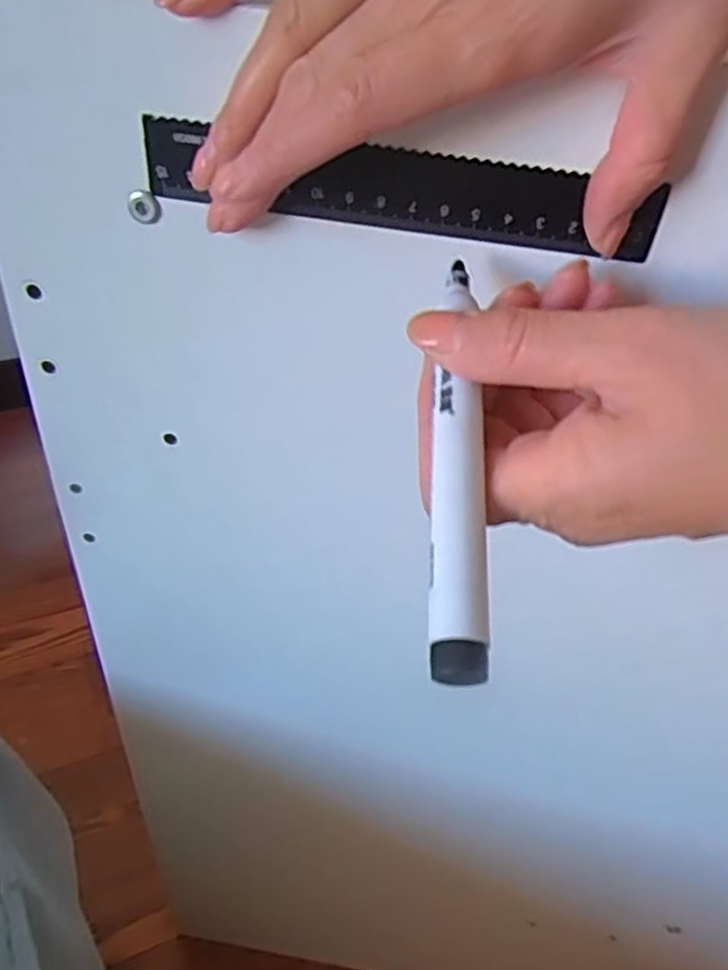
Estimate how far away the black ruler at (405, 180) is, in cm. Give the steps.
Edges: (143, 150), (660, 223)
Actual size ≈ 16.1 cm
Size in the image = √((660 - 143)² + (223 - 150)²) = 522 px
Focal length ≈ 740 px
Distance = focal length · actual size / size in the image = 740 · 16.1 / 522 = 22.8 cm
